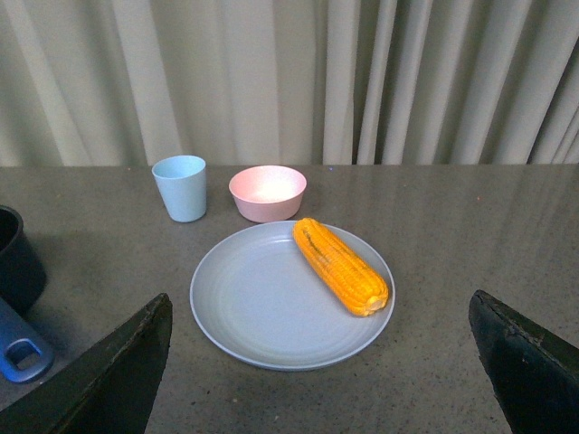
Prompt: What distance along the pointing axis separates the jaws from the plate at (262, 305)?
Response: 22.7 centimeters

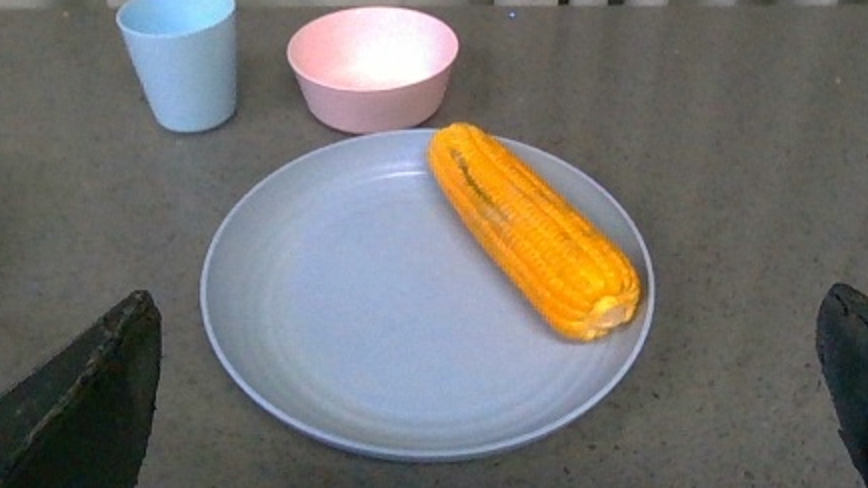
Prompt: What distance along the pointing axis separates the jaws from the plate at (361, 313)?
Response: 23.0 centimeters

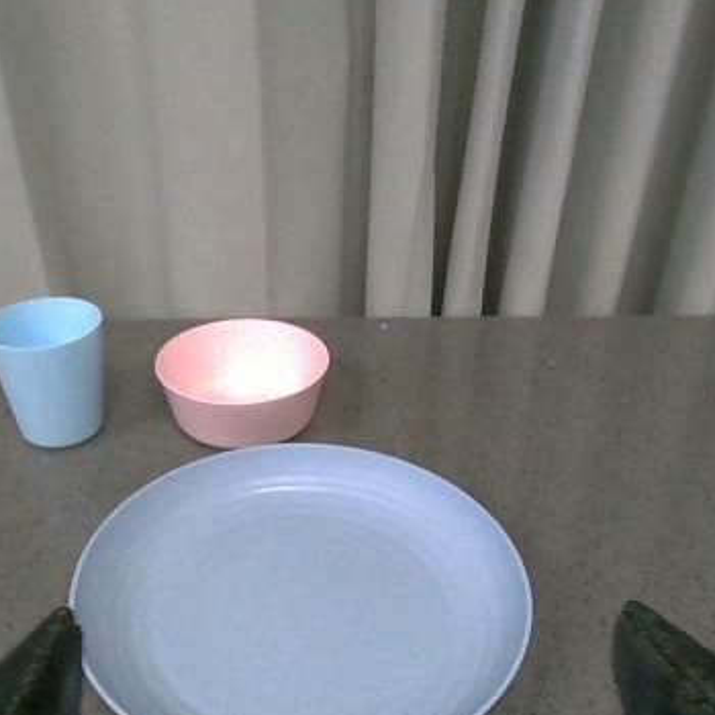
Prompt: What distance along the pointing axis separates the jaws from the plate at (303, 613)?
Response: 24.1 centimeters

